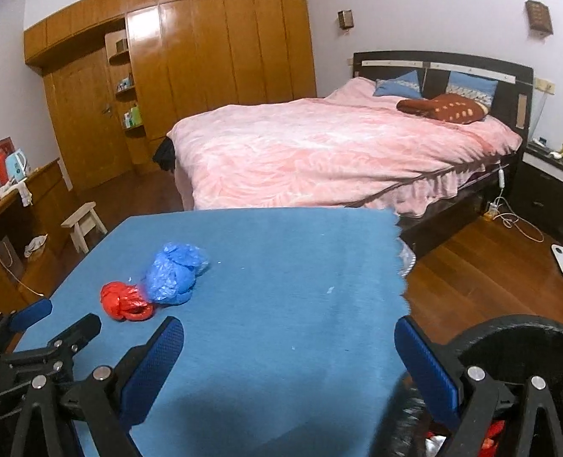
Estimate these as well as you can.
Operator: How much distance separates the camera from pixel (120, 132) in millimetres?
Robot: 2731mm from the camera.
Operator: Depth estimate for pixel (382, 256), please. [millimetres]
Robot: I'd estimate 334mm.
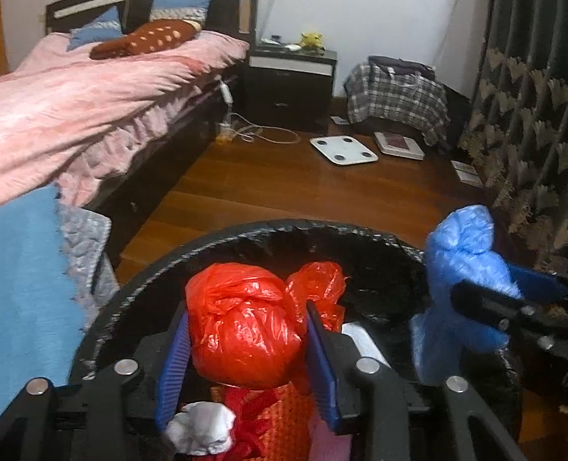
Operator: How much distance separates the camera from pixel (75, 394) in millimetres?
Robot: 60mm from the camera.
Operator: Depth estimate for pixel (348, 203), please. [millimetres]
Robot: I'd estimate 1244mm.
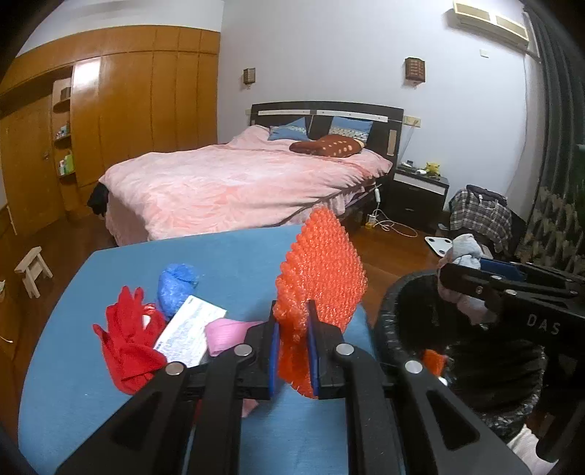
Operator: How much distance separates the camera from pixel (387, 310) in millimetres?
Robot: 279mm from the camera.
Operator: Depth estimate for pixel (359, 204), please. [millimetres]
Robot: I'd estimate 1396mm.
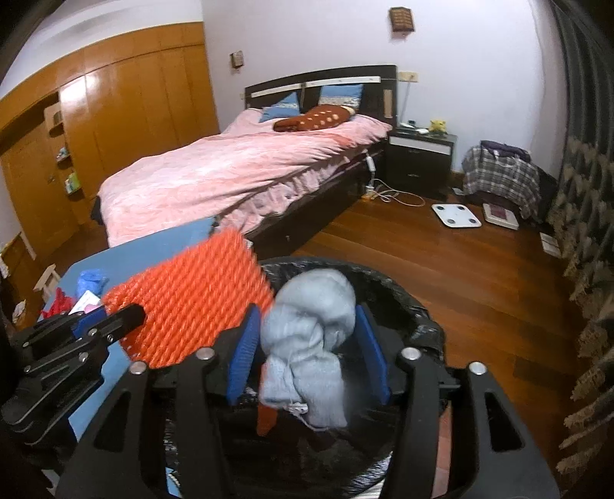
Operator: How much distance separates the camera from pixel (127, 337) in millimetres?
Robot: 130mm from the camera.
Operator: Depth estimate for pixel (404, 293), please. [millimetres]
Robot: I'd estimate 268mm.
